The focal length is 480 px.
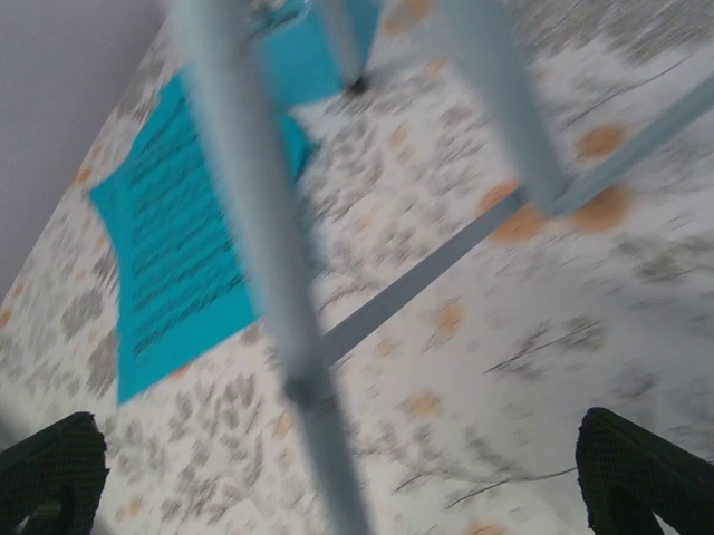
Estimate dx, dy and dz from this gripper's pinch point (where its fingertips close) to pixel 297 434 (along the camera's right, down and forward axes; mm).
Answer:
(-32, 61, 176)

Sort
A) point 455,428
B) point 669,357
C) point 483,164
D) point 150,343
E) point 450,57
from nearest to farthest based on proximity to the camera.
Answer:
1. point 669,357
2. point 455,428
3. point 483,164
4. point 450,57
5. point 150,343

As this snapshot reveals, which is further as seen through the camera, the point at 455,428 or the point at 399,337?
the point at 399,337

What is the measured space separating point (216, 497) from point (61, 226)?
1.494ft

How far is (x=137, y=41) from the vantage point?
728mm

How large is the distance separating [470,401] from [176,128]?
0.427m

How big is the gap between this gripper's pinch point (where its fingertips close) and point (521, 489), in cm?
14.2

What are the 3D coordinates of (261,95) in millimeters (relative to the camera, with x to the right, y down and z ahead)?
(-17, -30, 83)

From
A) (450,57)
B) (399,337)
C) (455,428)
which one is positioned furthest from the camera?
(450,57)

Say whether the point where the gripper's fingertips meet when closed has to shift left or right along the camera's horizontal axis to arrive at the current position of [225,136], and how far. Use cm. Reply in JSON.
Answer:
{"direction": "left", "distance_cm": 2.0}

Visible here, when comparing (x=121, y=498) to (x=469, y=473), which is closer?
(x=469, y=473)

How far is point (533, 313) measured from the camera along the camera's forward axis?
232 mm

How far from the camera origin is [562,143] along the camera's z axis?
0.863 ft

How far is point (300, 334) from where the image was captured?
3.99 inches

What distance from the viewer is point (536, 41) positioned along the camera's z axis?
11.97 inches

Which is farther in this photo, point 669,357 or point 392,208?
point 392,208

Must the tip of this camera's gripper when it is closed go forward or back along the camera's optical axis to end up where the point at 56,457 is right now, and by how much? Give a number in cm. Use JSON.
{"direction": "back", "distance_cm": 1.7}

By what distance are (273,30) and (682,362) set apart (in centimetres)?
32.9

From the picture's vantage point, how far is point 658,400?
19.1 centimetres

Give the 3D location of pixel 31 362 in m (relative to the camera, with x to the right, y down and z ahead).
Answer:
(-0.336, 0.099, 0.475)

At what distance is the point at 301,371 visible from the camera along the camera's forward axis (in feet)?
0.345

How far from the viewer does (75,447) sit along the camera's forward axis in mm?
84

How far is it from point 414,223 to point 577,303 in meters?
0.105

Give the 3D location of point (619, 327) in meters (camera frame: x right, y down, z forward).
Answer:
(0.113, 0.026, 0.210)

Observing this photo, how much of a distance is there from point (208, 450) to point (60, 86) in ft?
1.981

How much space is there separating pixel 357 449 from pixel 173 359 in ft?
0.584

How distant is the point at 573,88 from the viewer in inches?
10.79
